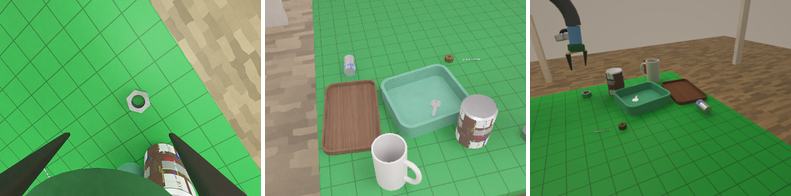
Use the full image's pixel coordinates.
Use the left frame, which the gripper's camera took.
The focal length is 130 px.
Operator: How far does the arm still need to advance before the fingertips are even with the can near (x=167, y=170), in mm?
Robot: It's 49mm.
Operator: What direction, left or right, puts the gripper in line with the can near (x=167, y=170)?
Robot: For the can near (x=167, y=170), it's right.
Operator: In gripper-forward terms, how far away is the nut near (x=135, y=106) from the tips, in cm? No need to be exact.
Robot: 12cm forward.
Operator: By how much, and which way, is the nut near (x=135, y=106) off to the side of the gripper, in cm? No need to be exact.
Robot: Roughly 2cm to the right for the nut near (x=135, y=106).
